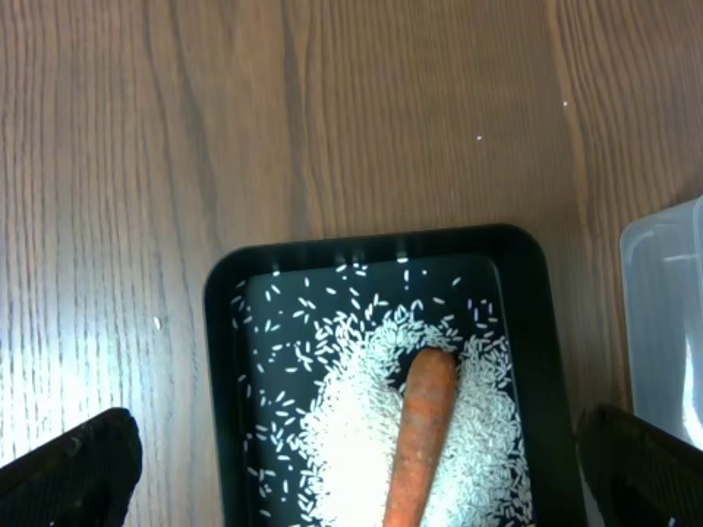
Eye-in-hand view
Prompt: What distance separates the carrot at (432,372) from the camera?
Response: Around 264 millimetres.

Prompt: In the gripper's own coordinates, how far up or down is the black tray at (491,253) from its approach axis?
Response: Down by 54 millimetres.

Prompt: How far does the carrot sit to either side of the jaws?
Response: Right by 43 millimetres.

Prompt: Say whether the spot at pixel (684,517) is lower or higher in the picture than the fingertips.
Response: Lower.

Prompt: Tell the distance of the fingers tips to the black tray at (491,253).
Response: Around 224 millimetres.

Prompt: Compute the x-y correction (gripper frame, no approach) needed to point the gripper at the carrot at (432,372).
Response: Right by 43 millimetres, then down by 98 millimetres.

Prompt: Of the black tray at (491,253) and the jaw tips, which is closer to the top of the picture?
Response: The black tray at (491,253).

